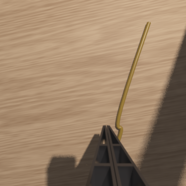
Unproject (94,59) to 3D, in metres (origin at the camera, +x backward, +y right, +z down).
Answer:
(-0.158, 0.003, -0.049)

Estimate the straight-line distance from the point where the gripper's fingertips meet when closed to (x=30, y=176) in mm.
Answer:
147

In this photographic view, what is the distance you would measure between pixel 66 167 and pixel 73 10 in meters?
0.24

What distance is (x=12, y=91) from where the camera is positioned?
0.17 metres

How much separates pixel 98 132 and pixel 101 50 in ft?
0.40

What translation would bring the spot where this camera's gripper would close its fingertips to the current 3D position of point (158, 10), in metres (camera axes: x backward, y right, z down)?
(-0.031, 0.078, -0.161)

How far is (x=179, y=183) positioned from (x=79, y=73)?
0.703 ft

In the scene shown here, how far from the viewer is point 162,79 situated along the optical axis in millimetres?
153

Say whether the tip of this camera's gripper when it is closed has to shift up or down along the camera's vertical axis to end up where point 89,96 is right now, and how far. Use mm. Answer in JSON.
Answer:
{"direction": "up", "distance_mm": 39}

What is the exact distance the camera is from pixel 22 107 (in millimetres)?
165

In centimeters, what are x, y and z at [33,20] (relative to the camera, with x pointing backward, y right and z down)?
(-16.2, -9.0, -11.0)

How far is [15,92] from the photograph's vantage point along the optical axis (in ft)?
0.54

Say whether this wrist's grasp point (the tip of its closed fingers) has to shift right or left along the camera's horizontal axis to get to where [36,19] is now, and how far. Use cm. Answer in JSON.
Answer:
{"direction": "left", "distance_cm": 10.1}

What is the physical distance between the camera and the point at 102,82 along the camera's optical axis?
15.8 cm

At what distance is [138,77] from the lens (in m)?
0.15

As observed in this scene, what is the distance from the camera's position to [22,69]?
16.4 centimetres

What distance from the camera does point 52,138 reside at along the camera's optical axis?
0.16 metres

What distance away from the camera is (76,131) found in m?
0.16

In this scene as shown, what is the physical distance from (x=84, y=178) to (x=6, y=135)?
0.447 ft

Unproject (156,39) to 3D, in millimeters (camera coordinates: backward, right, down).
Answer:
(-153, 91, -76)

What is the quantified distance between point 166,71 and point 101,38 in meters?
0.11

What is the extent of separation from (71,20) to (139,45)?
106 mm
